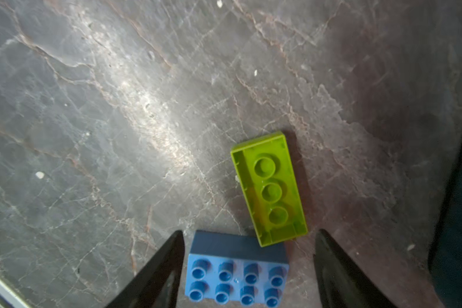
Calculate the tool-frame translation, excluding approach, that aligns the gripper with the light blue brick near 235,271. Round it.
left 1 cm / down 4 cm

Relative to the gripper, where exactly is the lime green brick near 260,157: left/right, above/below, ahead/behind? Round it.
right 1 cm / up 2 cm / forward 3 cm

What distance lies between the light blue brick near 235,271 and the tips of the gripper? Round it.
4 cm

